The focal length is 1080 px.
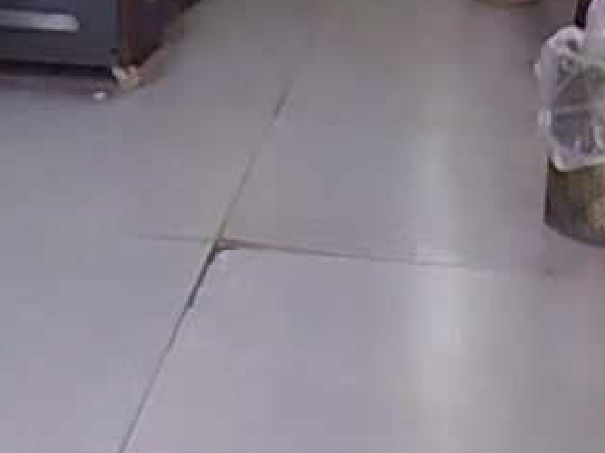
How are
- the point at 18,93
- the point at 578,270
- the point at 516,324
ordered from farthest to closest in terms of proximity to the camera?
the point at 18,93
the point at 578,270
the point at 516,324

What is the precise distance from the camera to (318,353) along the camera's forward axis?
3.949ft

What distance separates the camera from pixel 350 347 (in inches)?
47.98

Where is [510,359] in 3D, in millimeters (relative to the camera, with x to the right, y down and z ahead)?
(238, 152, 1233)

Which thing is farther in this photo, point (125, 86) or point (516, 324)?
point (125, 86)

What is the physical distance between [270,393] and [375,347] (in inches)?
6.22

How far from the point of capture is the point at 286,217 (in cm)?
183.8

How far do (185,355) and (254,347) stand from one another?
0.278ft

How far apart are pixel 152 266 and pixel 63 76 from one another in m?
0.73

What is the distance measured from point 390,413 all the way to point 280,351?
0.560 feet

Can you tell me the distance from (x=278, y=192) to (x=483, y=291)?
1.785 ft

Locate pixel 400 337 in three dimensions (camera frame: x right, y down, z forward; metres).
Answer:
(0.113, 0.129, 1.248)

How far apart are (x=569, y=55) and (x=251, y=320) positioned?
609mm

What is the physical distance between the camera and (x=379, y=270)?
136.6cm

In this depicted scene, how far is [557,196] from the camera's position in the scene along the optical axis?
1.55m

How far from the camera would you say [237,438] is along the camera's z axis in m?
1.02

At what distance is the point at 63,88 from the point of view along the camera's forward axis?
196.3cm

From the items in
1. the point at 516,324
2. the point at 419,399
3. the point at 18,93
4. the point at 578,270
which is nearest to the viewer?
the point at 419,399

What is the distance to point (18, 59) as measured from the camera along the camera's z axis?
1938 mm

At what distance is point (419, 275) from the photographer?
1380mm

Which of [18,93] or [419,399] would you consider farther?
[18,93]

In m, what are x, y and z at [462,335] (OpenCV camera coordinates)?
(0.187, 0.128, 1.264)
